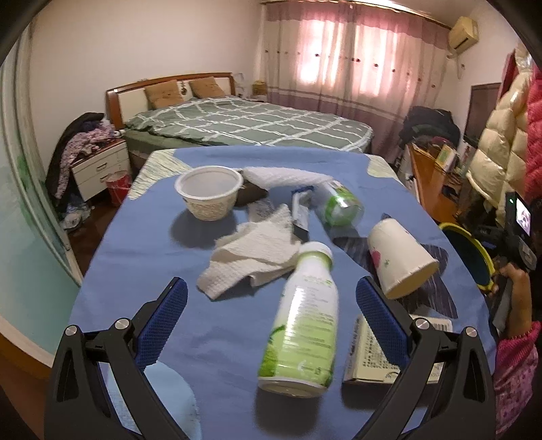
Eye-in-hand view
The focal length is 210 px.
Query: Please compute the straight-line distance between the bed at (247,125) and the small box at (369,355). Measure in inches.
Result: 62.4
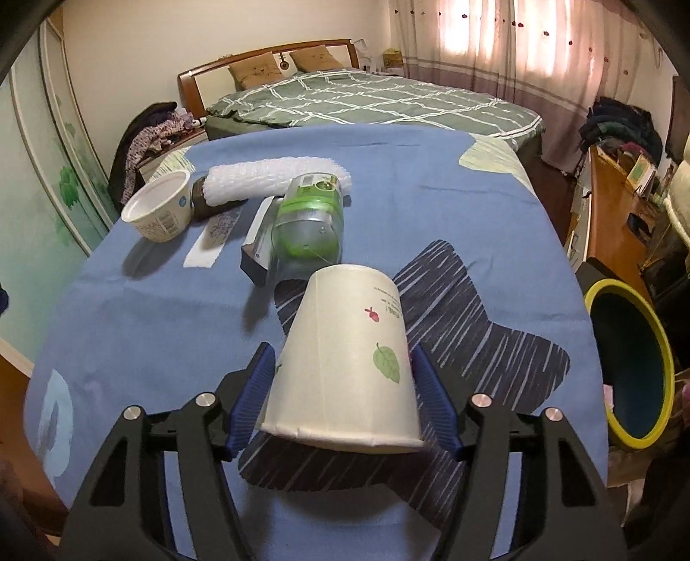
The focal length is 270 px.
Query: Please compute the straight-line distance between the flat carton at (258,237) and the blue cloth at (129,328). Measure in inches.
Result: 6.1
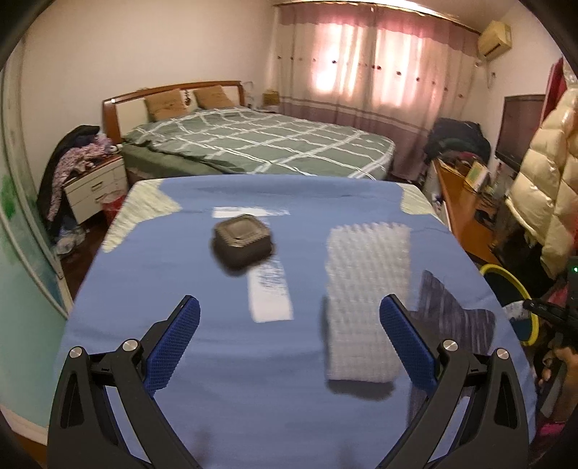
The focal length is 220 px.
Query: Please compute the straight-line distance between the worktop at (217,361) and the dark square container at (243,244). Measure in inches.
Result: 5.1
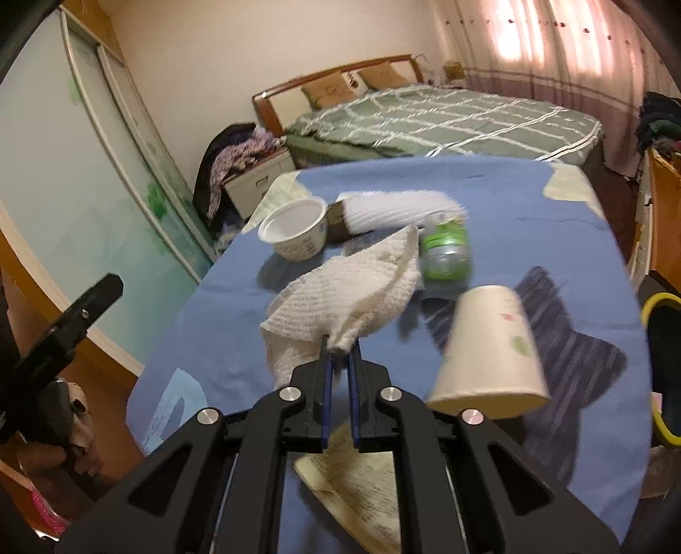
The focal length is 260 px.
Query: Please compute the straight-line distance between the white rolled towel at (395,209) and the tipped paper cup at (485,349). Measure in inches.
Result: 7.9
